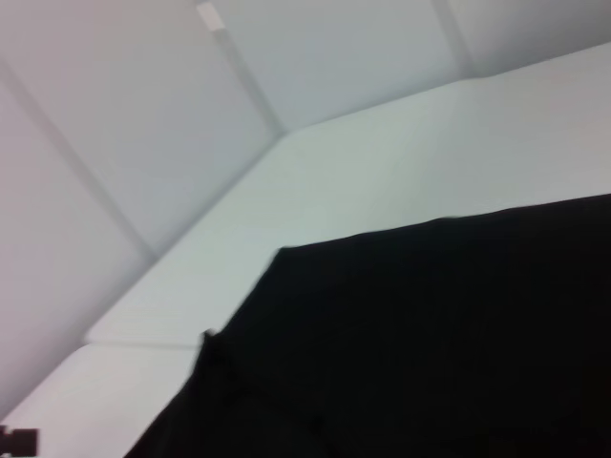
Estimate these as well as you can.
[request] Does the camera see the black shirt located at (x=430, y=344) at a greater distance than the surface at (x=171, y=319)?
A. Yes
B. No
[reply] B
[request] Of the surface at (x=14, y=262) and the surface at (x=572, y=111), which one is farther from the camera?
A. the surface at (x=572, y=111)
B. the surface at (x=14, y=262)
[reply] B
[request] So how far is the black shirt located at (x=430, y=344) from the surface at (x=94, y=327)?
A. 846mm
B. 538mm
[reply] B
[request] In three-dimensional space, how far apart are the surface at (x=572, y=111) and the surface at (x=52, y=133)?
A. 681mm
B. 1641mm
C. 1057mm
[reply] A
